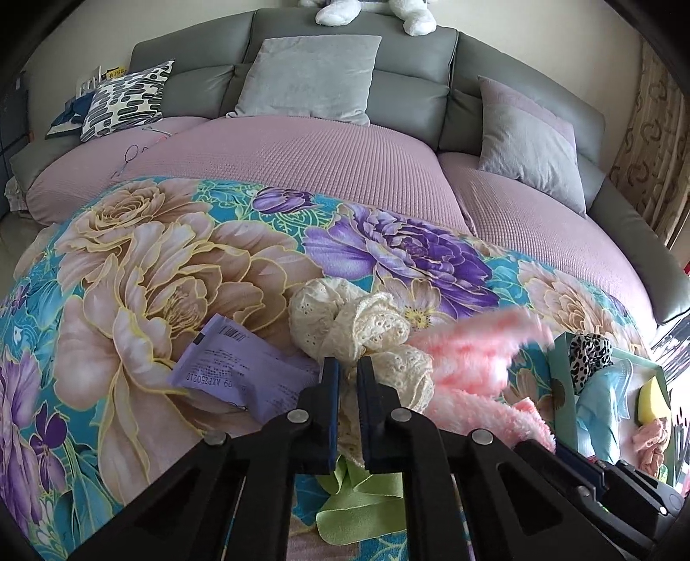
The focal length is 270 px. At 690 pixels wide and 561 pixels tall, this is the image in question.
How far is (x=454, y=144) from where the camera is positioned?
71.4 cm

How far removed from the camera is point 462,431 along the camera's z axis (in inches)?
4.29

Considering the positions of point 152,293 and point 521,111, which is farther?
point 521,111

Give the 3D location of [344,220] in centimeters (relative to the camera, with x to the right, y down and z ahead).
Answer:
(0.1, -8.4, 28.2)

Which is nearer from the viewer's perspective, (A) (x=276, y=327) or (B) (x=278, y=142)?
(A) (x=276, y=327)

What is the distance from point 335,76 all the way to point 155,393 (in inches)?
31.34

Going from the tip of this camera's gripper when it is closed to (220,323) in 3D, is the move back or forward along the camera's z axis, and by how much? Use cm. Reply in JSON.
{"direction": "forward", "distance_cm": 3.7}

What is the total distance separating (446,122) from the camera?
691 mm

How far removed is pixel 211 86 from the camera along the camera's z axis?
667mm

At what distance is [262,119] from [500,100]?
2.245 ft

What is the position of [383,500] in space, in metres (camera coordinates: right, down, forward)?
(0.022, 0.114, 0.116)

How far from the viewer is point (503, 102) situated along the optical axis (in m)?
0.519

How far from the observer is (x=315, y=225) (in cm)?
27.0

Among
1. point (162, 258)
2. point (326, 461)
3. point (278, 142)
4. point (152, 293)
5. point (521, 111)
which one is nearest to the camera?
point (326, 461)

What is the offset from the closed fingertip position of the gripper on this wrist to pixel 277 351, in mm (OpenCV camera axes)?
(-41, -1, 27)

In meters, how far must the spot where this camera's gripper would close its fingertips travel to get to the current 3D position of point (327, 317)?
0.029

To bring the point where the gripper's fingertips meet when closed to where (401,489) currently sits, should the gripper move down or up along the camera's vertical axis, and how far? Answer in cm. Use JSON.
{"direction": "down", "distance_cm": 7.0}

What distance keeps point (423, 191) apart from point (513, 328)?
318 millimetres

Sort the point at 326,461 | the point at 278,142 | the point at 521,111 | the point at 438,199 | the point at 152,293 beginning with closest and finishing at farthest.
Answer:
1. the point at 326,461
2. the point at 152,293
3. the point at 438,199
4. the point at 278,142
5. the point at 521,111

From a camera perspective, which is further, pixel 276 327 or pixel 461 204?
pixel 461 204

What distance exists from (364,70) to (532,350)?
0.801m

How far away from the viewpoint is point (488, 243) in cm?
31.8

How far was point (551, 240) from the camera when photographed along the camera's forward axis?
380 millimetres

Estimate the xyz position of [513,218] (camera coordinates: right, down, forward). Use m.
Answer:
(0.315, -0.146, 0.403)

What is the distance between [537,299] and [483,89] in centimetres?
76.5

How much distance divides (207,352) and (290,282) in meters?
0.095

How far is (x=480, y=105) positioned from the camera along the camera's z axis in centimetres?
61.7
